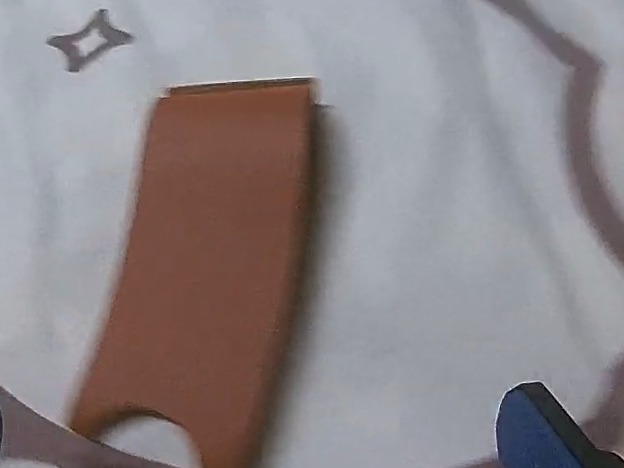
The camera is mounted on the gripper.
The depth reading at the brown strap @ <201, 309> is 14 cm.
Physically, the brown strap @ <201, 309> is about 9 cm in length.
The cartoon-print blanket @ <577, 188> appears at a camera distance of 15 cm.
